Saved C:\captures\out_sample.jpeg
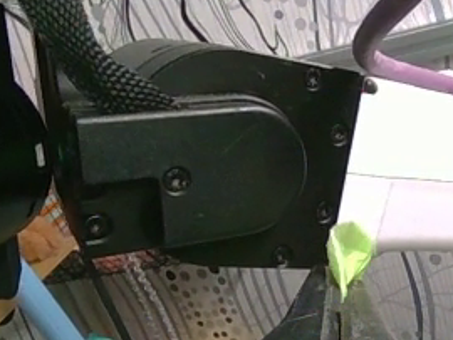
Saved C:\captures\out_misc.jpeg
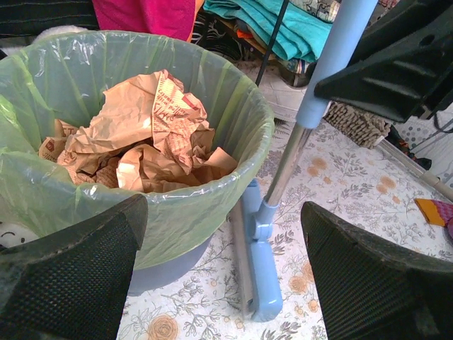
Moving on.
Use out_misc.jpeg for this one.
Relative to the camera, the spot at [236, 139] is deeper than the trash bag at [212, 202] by 12.2 cm.
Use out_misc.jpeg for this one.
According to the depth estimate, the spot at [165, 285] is 40.5 cm from the camera.
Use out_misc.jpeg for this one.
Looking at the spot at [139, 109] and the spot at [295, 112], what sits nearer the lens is the spot at [139, 109].
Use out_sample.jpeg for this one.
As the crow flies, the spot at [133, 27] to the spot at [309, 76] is 62.0 cm.
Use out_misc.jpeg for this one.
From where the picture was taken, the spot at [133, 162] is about 27.1 cm away.
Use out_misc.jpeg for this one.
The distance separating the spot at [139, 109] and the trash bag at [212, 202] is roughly 13.0 cm.
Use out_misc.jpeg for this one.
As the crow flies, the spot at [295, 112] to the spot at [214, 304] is 47.8 cm.
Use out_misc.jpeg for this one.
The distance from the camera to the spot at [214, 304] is 41.2 cm.
